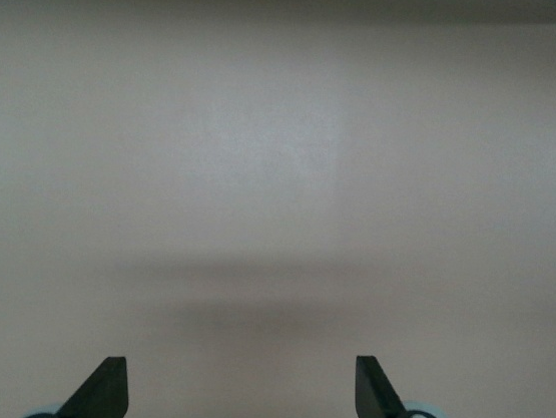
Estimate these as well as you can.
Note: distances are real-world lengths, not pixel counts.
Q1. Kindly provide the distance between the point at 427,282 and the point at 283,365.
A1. Approximately 254 mm

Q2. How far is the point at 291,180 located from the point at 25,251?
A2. Approximately 410 mm

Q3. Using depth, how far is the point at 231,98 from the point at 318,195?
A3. Approximately 191 mm

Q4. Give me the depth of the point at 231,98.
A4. Approximately 572 mm

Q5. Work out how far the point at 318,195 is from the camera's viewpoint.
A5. Approximately 582 mm

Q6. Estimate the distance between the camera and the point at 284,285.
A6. Approximately 583 mm

